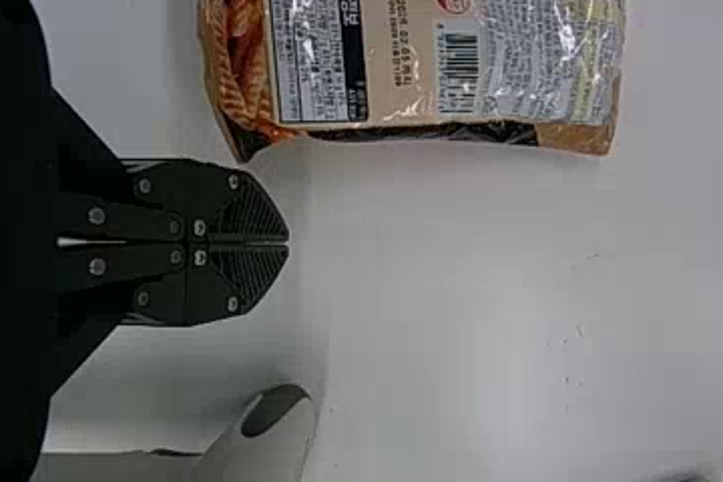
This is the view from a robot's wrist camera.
Operator: How broad is the barcode seen at (x=458, y=51)? A rough figure will do. Don't use digits.
Robot: Two centimetres.
Operator: At what distance from the camera does the barcode seen at (x=458, y=51) appear? A rough figure will do. Don't use digits.
Robot: Twenty centimetres.
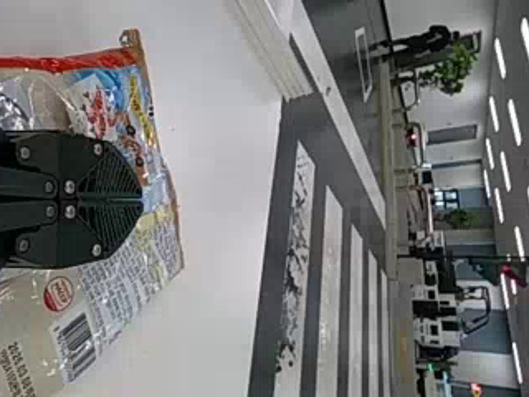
Operator: At what distance from the camera does the barcode seen at (x=76, y=334) appear? A rough figure will do. Don't use digits.
Robot: Twenty-two centimetres.
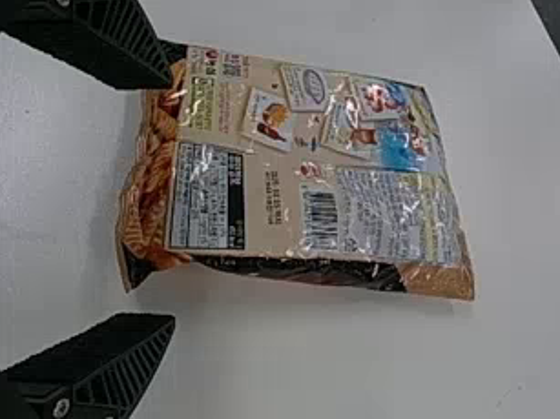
Operator: At what distance from the camera does the barcode seen at (x=320, y=208) appear? A rough figure will do. Don't use digits.
Robot: Twenty-two centimetres.
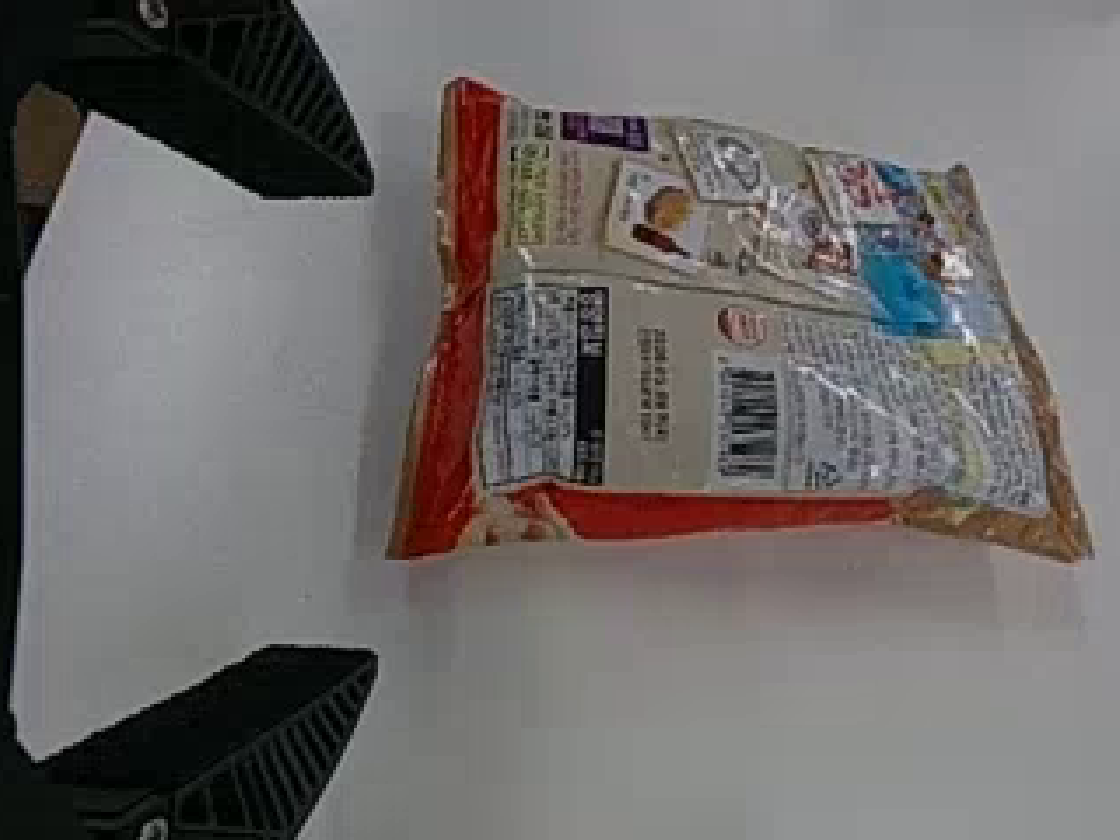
Operator: At what distance from the camera does the barcode seen at (x=747, y=453) appear? A rough figure will do. Don't use digits.
Robot: Twenty-two centimetres.
